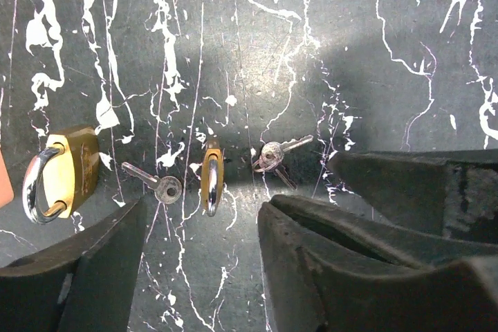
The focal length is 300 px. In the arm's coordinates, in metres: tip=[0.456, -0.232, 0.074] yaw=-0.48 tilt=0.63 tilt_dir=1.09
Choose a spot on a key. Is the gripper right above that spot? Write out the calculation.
Key: at (166, 186)
Going straight down, the gripper lands at: (200, 187)
Error right in the picture ≈ -0.023 m
Error up in the picture ≈ -0.008 m
Picture right, in the arm's axes = (cos(yaw), sin(yaw)) = (cos(-0.48), sin(-0.48)) = (0.887, -0.462)
Picture up, in the arm's axes = (-sin(yaw), cos(yaw)) = (0.462, 0.887)
Move = error right * picture right + error up * picture up = -0.023 * (0.887, -0.462) + (-0.008) * (0.462, 0.887) = (-0.024, 0.004) m
Goal = tip + move = (0.456, -0.232) + (-0.024, 0.004) = (0.432, -0.228) m
Length of the move = sqrt((-0.024)^2 + 0.004^2) = 0.024 m
Lined up (within 0.02 m)? 0.024 >= 0.02, so no
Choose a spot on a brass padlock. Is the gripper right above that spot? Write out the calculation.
Brass padlock: at (66, 162)
Going straight down, the gripper lands at: (200, 187)
Error right in the picture ≈ -0.071 m
Error up in the picture ≈ 0.018 m
Picture right, in the arm's axes = (cos(yaw), sin(yaw)) = (cos(-0.48), sin(-0.48)) = (0.887, -0.462)
Picture up, in the arm's axes = (-sin(yaw), cos(yaw)) = (0.462, 0.887)
Move = error right * picture right + error up * picture up = -0.071 * (0.887, -0.462) + 0.018 * (0.462, 0.887) = (-0.055, 0.049) m
Goal = tip + move = (0.456, -0.232) + (-0.055, 0.049) = (0.401, -0.183) m
Length of the move = sqrt((-0.055)^2 + 0.049^2) = 0.074 m
Lined up (within 0.02 m)? 0.074 >= 0.02, so no
